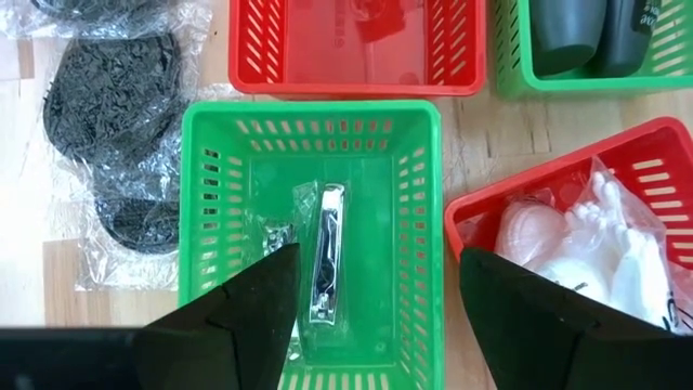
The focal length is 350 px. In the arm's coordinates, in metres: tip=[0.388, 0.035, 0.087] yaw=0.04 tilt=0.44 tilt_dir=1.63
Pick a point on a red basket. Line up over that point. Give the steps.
Red basket: pixel (328, 48)
Where the gripper would land: (366, 242)
Error right in the picture ≈ -0.022 m
Error up in the picture ≈ 0.116 m
Picture right, in the arm's axes = (cos(yaw), sin(yaw)) = (cos(0.04), sin(0.04)) = (0.999, 0.040)
Picture up, in the arm's axes = (-sin(yaw), cos(yaw)) = (-0.040, 0.999)
Move = error right · picture right + error up · picture up = -0.022 · (0.999, 0.040) + 0.116 · (-0.040, 0.999) = (-0.027, 0.115) m
New position = tip + move = (0.388, 0.035) + (-0.027, 0.115) = (0.361, 0.150) m
Length of the move = √((-0.027)² + 0.115²) = 0.118 m
Lined up before the move (within 0.02 m)? 0.118 ≥ 0.02, so no
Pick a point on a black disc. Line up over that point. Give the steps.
Black disc: pixel (114, 104)
Where the gripper would land: (366, 242)
Error right in the picture ≈ -0.143 m
Error up in the picture ≈ 0.078 m
Picture right, in the arm's axes = (cos(yaw), sin(yaw)) = (cos(0.04), sin(0.04)) = (0.999, 0.040)
Picture up, in the arm's axes = (-sin(yaw), cos(yaw)) = (-0.040, 0.999)
Move = error right · picture right + error up · picture up = -0.143 · (0.999, 0.040) + 0.078 · (-0.040, 0.999) = (-0.146, 0.072) m
New position = tip + move = (0.388, 0.035) + (-0.146, 0.072) = (0.242, 0.107) m
Length of the move = √((-0.146)² + 0.072²) = 0.163 m
Lined up before the move (within 0.02 m)? 0.163 ≥ 0.02, so no
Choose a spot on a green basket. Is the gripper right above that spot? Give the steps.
Green basket: pixel (261, 146)
Where the gripper would land: (366, 242)
Error right in the picture ≈ -0.058 m
Error up in the picture ≈ 0.053 m
Picture right, in the arm's axes = (cos(yaw), sin(yaw)) = (cos(0.04), sin(0.04)) = (0.999, 0.040)
Picture up, in the arm's axes = (-sin(yaw), cos(yaw)) = (-0.040, 0.999)
Move = error right · picture right + error up · picture up = -0.058 · (0.999, 0.040) + 0.053 · (-0.040, 0.999) = (-0.060, 0.051) m
New position = tip + move = (0.388, 0.035) + (-0.060, 0.051) = (0.328, 0.086) m
Length of the move = √((-0.060)² + 0.051²) = 0.079 m
Lined up (within 0.02 m)? 0.079 ≥ 0.02, so no
